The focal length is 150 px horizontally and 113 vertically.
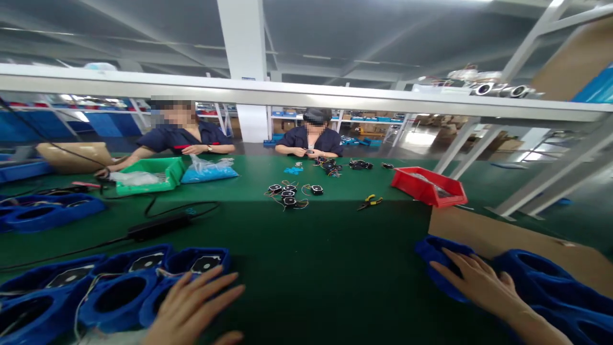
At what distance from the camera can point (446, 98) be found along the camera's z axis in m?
0.39

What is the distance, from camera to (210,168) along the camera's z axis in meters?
0.71

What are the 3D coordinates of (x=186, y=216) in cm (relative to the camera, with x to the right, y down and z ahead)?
(-34.1, 16.1, 43.2)

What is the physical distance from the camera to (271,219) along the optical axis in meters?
0.50

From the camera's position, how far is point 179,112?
878 millimetres

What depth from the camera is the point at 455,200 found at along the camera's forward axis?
58.6 cm

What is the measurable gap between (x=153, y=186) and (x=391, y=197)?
3.147 feet

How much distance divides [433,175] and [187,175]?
1155 mm

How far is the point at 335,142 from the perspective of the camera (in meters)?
1.14

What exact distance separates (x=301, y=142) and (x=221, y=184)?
0.68m

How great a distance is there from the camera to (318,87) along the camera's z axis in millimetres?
363

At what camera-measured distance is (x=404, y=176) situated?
0.68 metres

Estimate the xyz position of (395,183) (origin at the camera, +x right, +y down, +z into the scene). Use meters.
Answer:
(0.449, 0.058, 0.732)

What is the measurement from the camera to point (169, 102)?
0.88 m

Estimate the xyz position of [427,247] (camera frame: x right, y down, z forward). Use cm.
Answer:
(30.8, 24.0, 37.2)

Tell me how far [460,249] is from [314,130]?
994 millimetres
